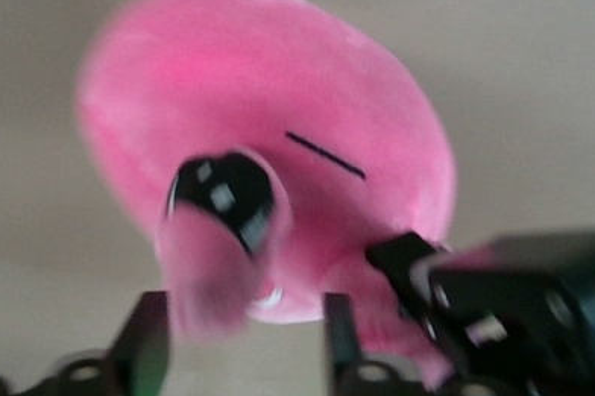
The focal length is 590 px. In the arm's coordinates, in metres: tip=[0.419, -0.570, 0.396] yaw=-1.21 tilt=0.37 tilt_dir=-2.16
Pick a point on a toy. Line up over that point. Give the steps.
Toy: at (263, 166)
Where the gripper would land: (234, 305)
Gap right in the picture ≈ 0.018 m
Gap up in the picture ≈ 0.026 m
Picture right, in the arm's axes = (cos(yaw), sin(yaw)) = (cos(-1.21), sin(-1.21)) = (0.353, -0.936)
Picture up, in the arm's axes = (-sin(yaw), cos(yaw)) = (0.936, 0.353)
Move = gap right × picture right + gap up × picture up = 0.018 × (0.353, -0.936) + 0.026 × (0.936, 0.353) = (0.031, -0.008) m
New position = tip + move = (0.419, -0.570) + (0.031, -0.008) = (0.450, -0.578) m
Distance to move = √(0.031² + (-0.008)²) = 0.032 m
Lined up to begin with (within 0.02 m)? 0.032 ≥ 0.02, so no
